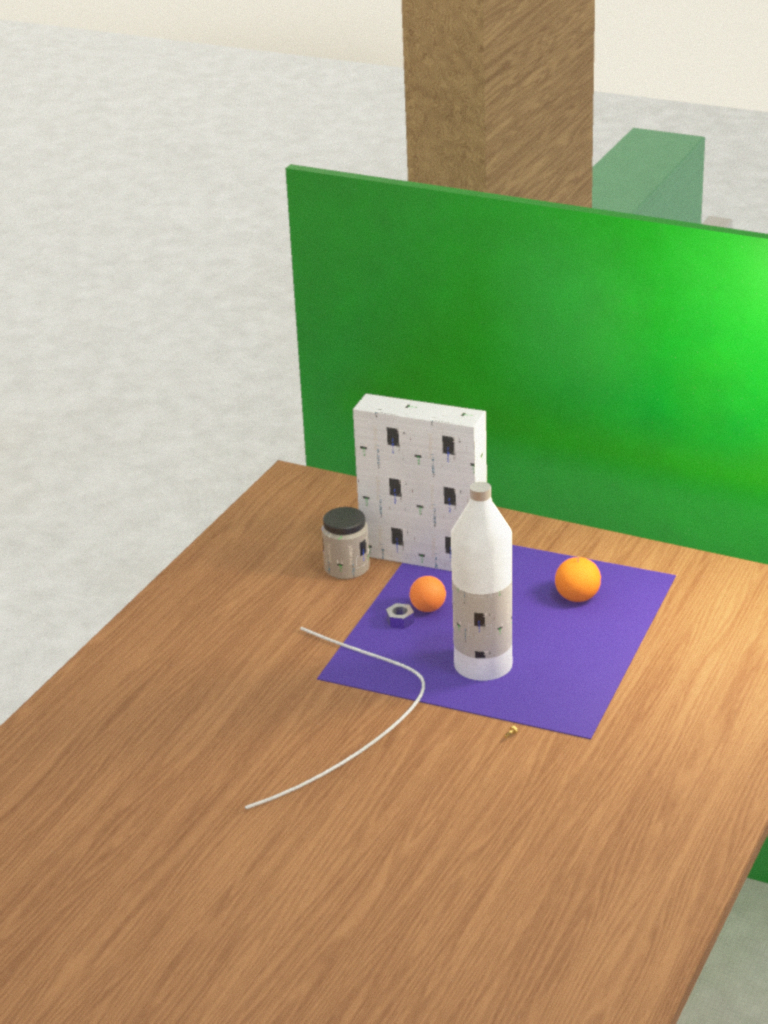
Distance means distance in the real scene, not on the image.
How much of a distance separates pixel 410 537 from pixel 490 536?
390 millimetres

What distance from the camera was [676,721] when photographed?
2.84 meters

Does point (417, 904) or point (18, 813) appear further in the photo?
point (18, 813)

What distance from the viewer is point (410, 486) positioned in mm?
3140

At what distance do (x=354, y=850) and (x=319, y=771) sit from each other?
17.8cm

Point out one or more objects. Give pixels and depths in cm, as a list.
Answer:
- jar [345,543]: 315.0 cm
- ball [427,594]: 306.2 cm

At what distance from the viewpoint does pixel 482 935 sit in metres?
2.48

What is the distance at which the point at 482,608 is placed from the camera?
2.87m

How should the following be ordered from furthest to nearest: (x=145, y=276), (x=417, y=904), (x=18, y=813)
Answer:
1. (x=145, y=276)
2. (x=18, y=813)
3. (x=417, y=904)

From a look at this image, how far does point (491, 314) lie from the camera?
10.911ft

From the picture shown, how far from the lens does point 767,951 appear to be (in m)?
3.52

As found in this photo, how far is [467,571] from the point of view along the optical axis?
2.84 m

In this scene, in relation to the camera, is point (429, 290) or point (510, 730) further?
point (429, 290)

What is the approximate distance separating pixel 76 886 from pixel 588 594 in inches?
37.35

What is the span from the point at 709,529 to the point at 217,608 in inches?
33.65

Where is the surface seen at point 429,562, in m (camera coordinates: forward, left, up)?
(3.203, -0.074, -0.082)

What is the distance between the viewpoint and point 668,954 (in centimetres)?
243.7

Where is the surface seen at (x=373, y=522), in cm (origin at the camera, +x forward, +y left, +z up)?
(320.4, 1.7, -1.7)
